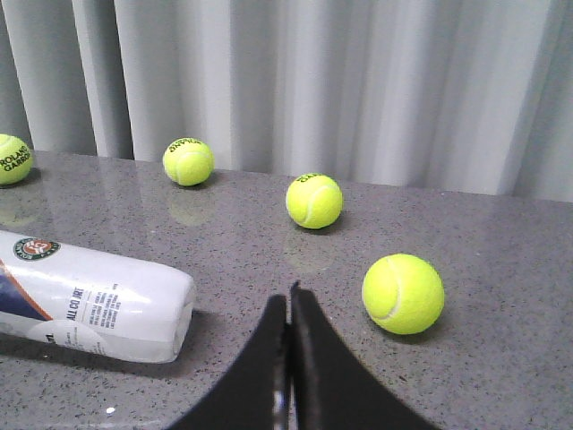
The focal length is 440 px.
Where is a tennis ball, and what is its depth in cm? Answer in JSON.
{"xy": [403, 290], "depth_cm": 35.0}
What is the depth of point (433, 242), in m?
0.519
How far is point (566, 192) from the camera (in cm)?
64.1
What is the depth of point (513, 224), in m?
0.564
